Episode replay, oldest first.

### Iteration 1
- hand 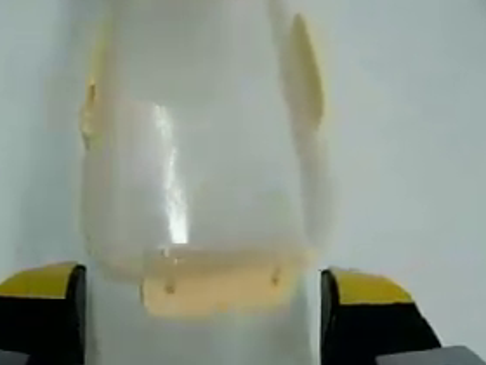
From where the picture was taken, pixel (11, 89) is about 156 mm away.
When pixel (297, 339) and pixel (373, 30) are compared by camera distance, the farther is pixel (373, 30).
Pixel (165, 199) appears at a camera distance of 158 mm.

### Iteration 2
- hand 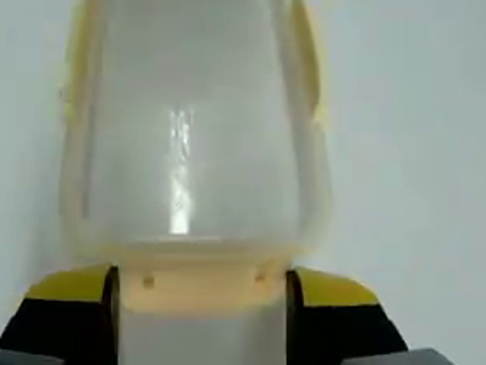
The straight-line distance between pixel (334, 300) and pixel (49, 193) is 114 mm.
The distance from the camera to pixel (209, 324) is 137 mm.
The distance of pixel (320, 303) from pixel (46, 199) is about 111 mm.

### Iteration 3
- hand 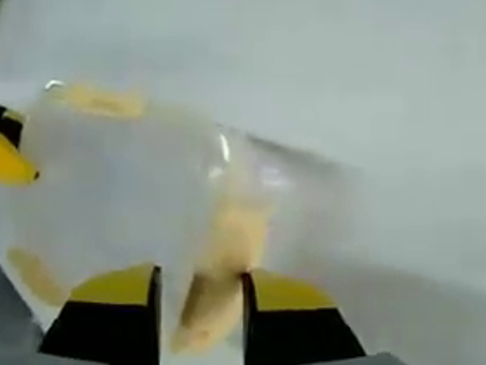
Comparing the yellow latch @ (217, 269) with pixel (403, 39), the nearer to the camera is the yellow latch @ (217, 269).
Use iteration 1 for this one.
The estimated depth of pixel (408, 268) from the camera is 174 mm.

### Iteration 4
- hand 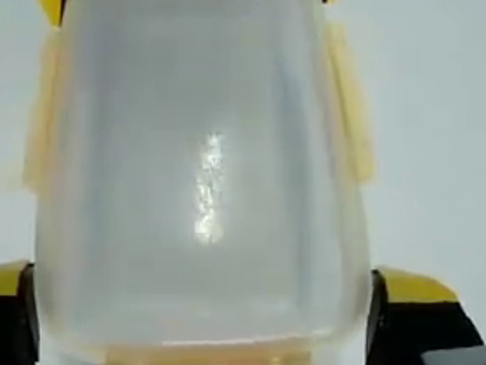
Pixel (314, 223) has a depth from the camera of 133 mm.
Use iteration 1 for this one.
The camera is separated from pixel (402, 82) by 215 mm.
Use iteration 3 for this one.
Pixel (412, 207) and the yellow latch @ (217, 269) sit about 92 mm from each other.
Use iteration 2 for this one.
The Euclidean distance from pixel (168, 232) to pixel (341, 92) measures 108 mm.
